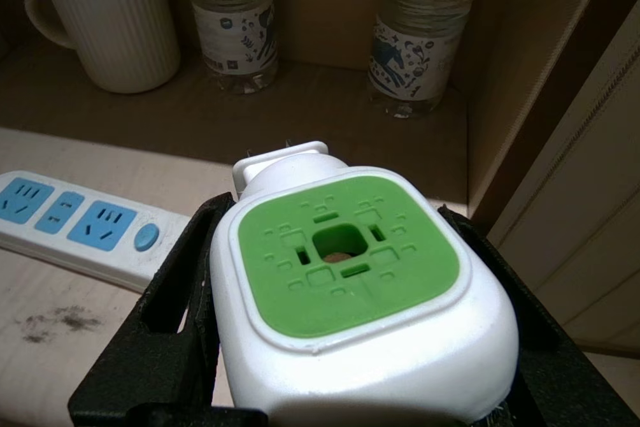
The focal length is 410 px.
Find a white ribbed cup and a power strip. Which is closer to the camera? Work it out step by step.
White ribbed cup: at (121, 36), depth ≈ 33.5 cm
Power strip: at (101, 234), depth ≈ 26.7 cm
Comparison: 26.7 < 33.5
Closer: power strip
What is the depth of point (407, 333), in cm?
6.5
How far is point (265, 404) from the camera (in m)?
0.063
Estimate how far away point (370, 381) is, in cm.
6.2
